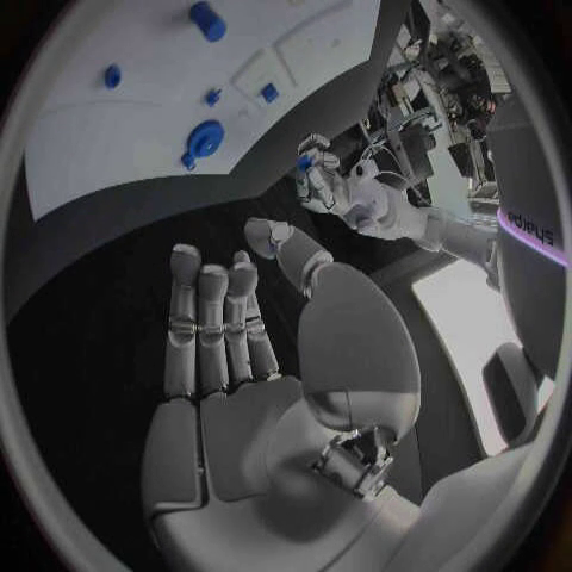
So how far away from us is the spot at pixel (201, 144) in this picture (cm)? The depth is 18.4cm.
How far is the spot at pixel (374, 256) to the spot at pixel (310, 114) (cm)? About 345.6cm, straight-line.
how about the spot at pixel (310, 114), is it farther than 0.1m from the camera yes
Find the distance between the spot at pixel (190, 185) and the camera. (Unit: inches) 11.5in or so.
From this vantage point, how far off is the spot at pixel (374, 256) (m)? Maybe 3.145m.
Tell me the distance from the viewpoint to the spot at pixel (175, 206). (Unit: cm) Depth: 32.0cm.
